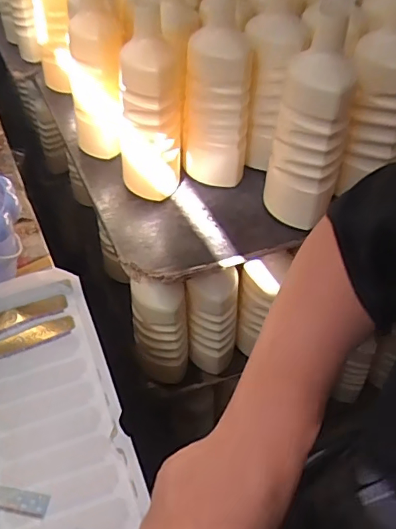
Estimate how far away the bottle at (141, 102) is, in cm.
60.5
